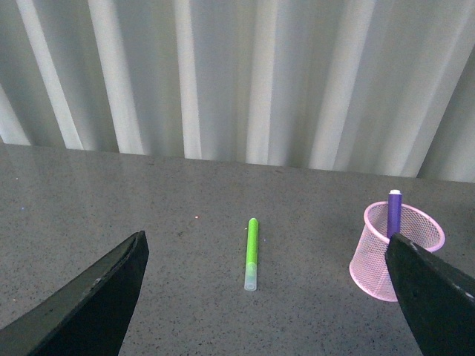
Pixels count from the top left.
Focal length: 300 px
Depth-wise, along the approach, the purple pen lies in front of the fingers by 23.9 centimeters.
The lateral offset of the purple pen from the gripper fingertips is 19.4 centimeters to the right.
